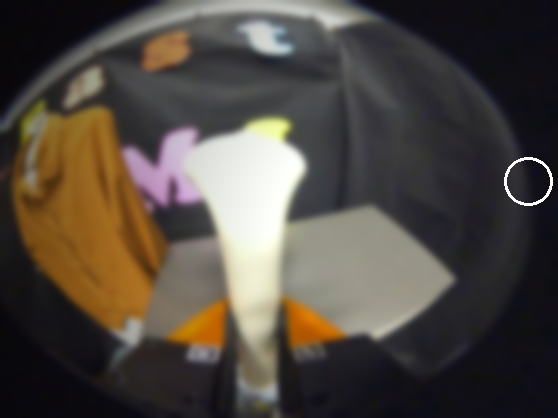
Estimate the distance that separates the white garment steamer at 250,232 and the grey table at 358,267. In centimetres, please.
24.6 cm.
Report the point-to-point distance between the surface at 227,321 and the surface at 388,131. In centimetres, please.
82.4 cm.
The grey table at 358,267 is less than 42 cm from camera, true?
Yes.
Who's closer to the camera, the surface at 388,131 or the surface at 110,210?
The surface at 110,210.
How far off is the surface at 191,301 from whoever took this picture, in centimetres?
24.1 cm.
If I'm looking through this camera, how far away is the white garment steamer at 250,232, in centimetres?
10.5 cm.
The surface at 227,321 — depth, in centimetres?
9.3 cm.
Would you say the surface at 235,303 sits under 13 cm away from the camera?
Yes.
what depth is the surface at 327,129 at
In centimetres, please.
71.2 cm.
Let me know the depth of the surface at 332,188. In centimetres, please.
84.9 cm.
